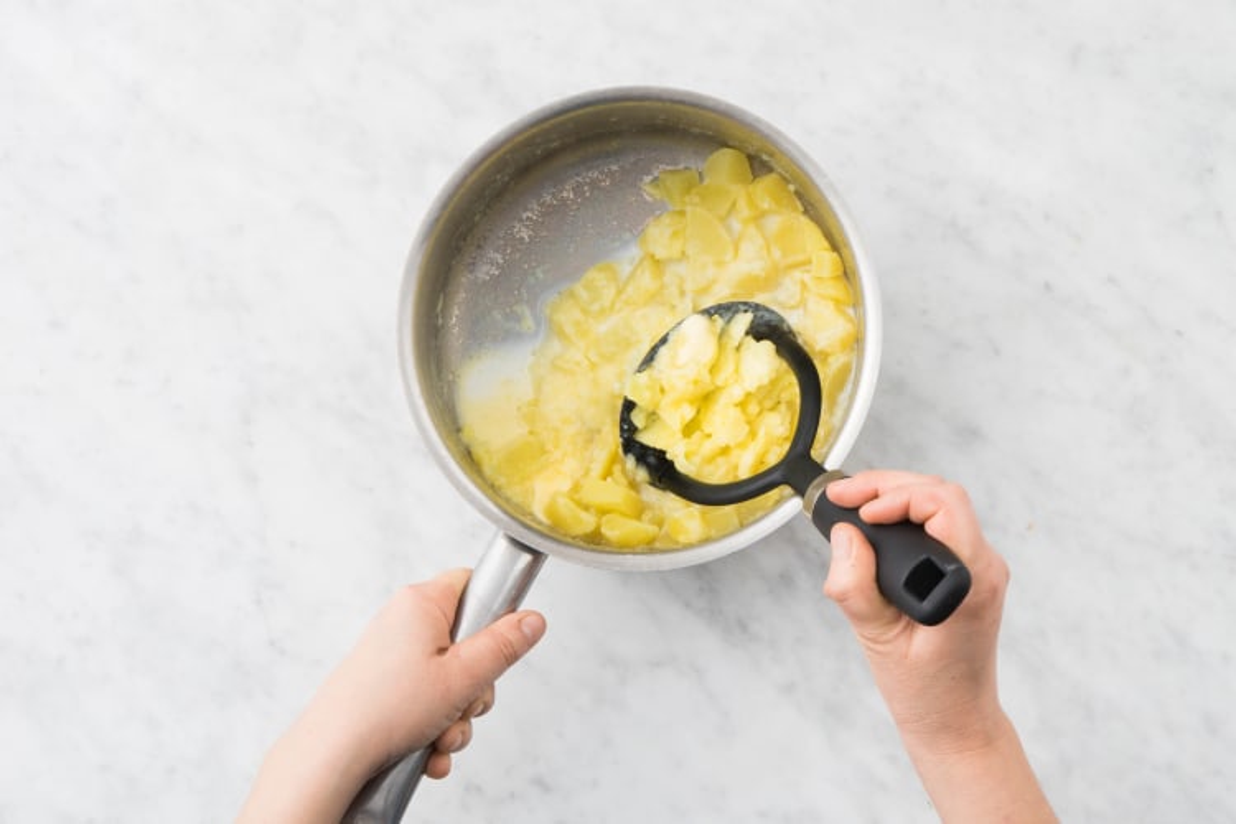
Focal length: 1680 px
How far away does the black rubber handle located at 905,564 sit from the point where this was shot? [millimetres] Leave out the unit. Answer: 689
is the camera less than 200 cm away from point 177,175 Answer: Yep.
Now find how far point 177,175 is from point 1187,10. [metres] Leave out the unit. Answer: 0.568
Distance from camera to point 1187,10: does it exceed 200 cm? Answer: Nope.
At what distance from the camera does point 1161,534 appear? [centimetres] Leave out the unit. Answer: 91.2
